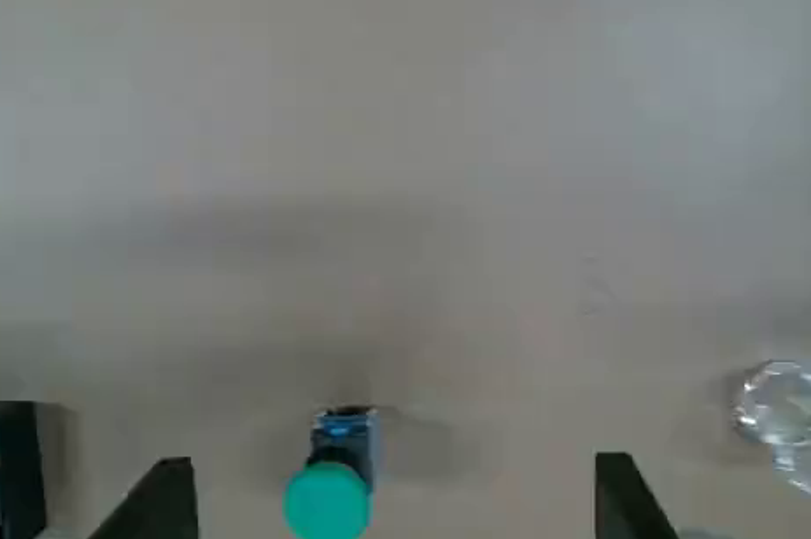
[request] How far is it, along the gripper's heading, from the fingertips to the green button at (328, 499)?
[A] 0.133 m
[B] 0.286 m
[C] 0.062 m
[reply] [A] 0.133 m
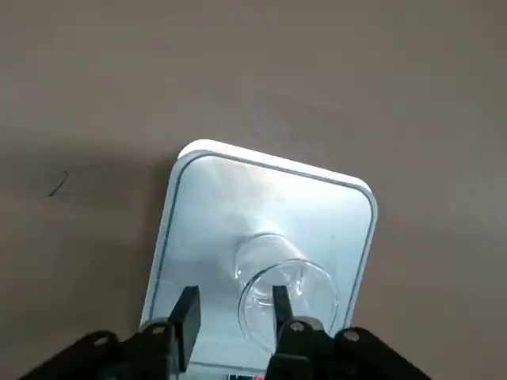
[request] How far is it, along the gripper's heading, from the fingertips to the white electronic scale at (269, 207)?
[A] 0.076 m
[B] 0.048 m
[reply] [B] 0.048 m
